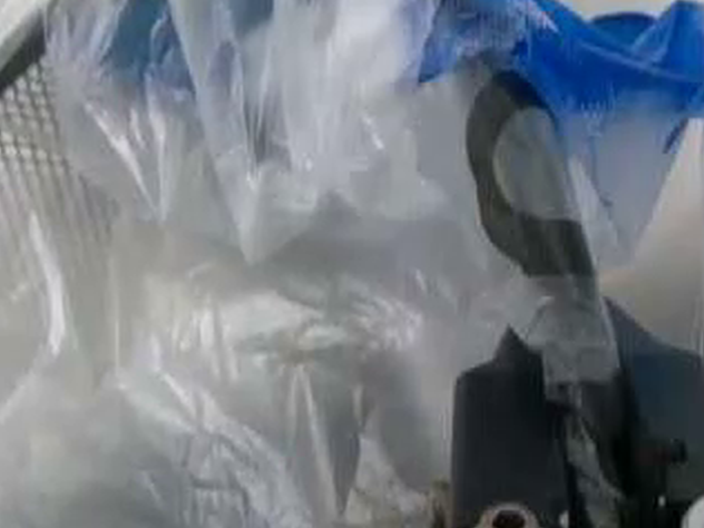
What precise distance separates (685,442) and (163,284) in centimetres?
13.7

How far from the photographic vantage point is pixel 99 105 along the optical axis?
7.11 inches

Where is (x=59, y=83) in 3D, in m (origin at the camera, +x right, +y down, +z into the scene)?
(-0.066, -0.031, 0.184)

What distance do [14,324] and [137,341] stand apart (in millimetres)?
32

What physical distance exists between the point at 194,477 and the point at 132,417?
0.067 ft

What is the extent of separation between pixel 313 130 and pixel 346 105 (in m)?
0.01

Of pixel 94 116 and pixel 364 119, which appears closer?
pixel 364 119

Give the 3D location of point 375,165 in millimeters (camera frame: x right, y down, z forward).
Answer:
(4, -12, 121)

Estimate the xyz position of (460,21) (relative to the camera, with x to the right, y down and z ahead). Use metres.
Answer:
(0.015, -0.025, 0.101)

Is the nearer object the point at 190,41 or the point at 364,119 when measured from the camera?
the point at 364,119

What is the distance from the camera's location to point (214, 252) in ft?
0.60

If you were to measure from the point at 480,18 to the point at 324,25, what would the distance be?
3.2 centimetres

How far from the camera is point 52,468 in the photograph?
0.665ft

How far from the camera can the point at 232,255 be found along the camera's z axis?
0.591 feet

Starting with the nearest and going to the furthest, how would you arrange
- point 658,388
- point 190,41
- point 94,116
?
point 658,388, point 190,41, point 94,116

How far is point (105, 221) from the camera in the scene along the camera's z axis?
0.20 meters

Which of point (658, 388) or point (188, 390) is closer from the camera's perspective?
point (658, 388)

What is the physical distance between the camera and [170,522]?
19.5 centimetres

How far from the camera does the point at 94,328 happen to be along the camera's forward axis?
0.659 feet

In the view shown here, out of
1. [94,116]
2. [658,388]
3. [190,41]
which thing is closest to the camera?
[658,388]

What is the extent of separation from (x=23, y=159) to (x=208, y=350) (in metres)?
0.06

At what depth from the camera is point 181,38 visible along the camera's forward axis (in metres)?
0.15

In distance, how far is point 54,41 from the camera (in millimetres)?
179
